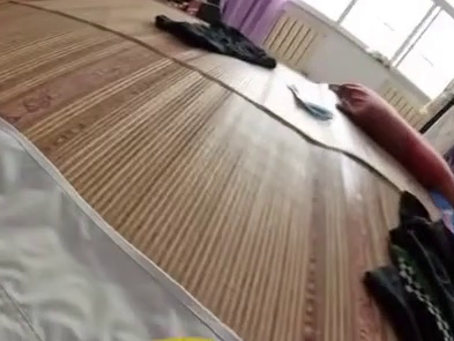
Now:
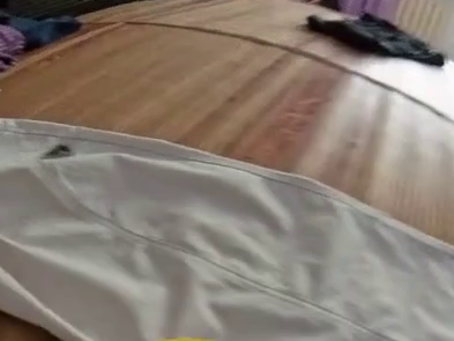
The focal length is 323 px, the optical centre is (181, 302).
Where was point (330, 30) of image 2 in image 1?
[172, 28]
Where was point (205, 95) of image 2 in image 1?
[43, 58]
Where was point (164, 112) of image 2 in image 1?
[11, 65]
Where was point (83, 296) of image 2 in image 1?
out of view
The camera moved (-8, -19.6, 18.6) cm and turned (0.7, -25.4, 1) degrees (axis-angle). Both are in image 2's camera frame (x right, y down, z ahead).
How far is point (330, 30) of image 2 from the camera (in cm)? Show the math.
Match in image 1: (172, 28)
Lens distortion: too large to triangulate
Estimated depth ≈ 69.4 cm
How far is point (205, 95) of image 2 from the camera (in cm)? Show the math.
Match in image 1: (43, 58)
Lens distortion: too large to triangulate
Estimated depth ≈ 44.1 cm
